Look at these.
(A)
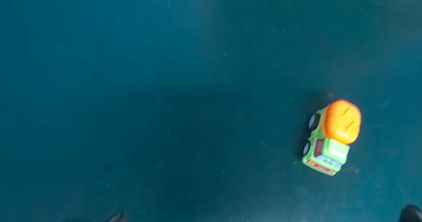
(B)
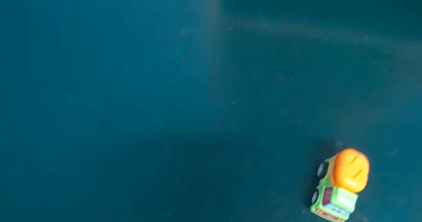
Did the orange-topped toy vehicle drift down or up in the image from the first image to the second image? down
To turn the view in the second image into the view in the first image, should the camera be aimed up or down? down
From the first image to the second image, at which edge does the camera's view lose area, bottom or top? bottom
